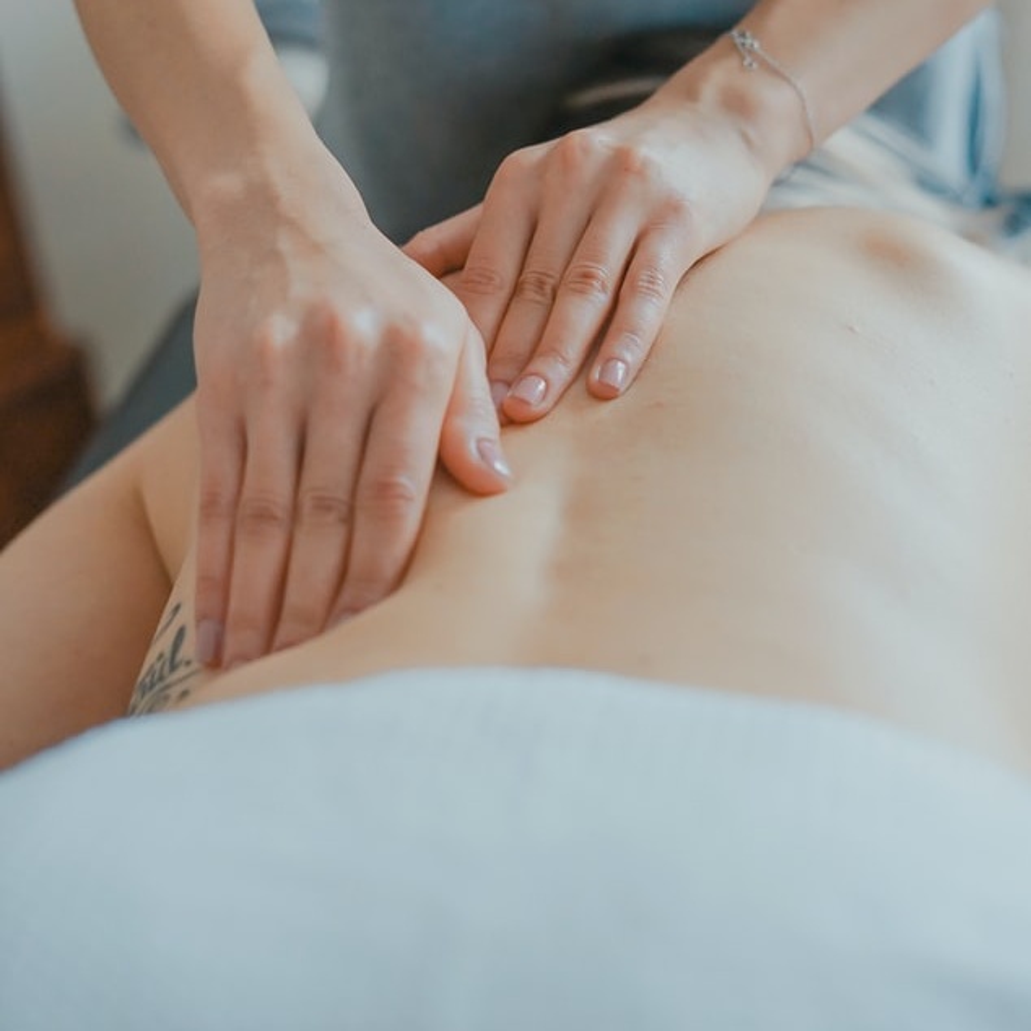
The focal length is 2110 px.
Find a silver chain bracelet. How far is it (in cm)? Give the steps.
Position in the image: (771, 62)
Edges: (735, 30), (815, 147)
Apparent span = sqrt((815 - 735)^2 + (147 - 30)^2) = 142 px
Actual span: about 5.5 cm
Depth = focal length * actual span / apparent span = 2110 * 5.5 / 142 = 81.7 cm
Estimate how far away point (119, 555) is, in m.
0.75
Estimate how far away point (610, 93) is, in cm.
90.3
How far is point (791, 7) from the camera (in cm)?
83.8
